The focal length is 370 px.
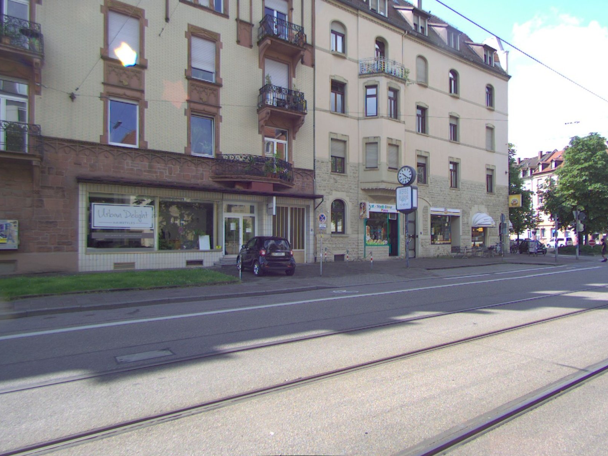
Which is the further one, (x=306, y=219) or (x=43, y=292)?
(x=306, y=219)

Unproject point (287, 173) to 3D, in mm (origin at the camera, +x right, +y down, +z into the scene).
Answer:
(-914, -2837, 20203)

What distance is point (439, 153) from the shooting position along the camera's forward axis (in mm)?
28065

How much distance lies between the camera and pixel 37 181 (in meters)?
14.2

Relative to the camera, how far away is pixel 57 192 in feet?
47.6

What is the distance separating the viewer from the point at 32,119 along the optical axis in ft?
46.3

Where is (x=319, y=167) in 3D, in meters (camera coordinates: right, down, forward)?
(0.88, -3.34, 21.62)

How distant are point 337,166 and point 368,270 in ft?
27.0

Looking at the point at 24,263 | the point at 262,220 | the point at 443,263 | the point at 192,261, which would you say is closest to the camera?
the point at 24,263

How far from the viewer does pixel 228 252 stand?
62.3 feet

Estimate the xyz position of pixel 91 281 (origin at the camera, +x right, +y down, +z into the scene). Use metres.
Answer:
(-6.08, 1.45, 10.68)

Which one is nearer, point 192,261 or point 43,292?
point 43,292

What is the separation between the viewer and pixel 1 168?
1356 cm

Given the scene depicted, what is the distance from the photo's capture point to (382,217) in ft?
80.5

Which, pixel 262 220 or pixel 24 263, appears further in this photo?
pixel 262 220

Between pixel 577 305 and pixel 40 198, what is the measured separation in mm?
17365

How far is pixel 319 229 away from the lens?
21.6m

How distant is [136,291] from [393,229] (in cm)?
1854

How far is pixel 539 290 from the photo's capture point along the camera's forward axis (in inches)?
413

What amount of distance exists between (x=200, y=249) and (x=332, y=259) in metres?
7.67

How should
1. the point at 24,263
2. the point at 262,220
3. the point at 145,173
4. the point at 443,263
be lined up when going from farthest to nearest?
the point at 443,263 > the point at 262,220 > the point at 145,173 > the point at 24,263

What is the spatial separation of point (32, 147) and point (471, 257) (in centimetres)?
2458

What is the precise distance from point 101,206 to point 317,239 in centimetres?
1093
